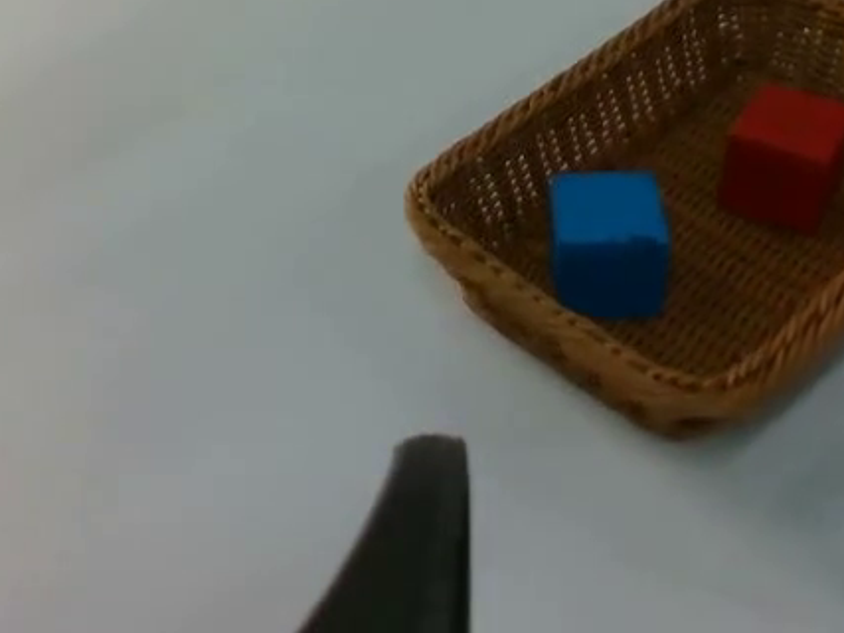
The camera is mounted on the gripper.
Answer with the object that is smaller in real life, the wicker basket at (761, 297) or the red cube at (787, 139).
red cube
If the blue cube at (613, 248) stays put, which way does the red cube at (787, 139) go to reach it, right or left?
left
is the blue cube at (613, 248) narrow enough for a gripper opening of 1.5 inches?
no
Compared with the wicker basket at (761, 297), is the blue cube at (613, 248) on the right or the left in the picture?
left
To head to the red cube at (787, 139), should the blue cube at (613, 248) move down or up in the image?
up
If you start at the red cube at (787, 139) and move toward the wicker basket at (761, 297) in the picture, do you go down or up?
down
